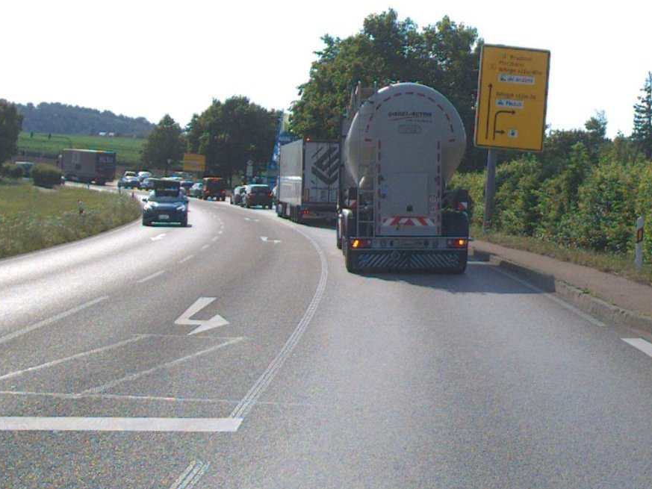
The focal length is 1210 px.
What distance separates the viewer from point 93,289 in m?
20.3

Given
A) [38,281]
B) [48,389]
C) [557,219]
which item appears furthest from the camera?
[557,219]

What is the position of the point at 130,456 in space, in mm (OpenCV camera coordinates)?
(-1146, 1194, 7407)

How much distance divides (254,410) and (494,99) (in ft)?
114

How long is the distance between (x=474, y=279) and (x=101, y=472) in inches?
675

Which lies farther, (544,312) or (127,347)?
(544,312)

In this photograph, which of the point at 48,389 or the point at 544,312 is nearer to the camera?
the point at 48,389

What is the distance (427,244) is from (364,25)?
55448 millimetres

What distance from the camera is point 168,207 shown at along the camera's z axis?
5287 cm

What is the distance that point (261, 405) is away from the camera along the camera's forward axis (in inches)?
365

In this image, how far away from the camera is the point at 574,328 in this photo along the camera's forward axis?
1474cm

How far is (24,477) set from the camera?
22.7ft

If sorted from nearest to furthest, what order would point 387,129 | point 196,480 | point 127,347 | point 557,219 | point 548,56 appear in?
point 196,480 < point 127,347 < point 387,129 < point 557,219 < point 548,56

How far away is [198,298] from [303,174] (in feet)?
130

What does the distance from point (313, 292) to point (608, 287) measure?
4783 mm

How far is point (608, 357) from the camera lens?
470 inches

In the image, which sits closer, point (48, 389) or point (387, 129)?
point (48, 389)

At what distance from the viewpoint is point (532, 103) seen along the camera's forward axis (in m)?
42.6

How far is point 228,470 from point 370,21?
72578 millimetres

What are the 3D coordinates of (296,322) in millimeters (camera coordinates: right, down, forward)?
(-361, 920, 15266)

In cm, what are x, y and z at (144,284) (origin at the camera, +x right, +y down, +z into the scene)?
(-312, 65, 2163)

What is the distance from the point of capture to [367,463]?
7217mm

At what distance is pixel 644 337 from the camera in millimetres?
13696
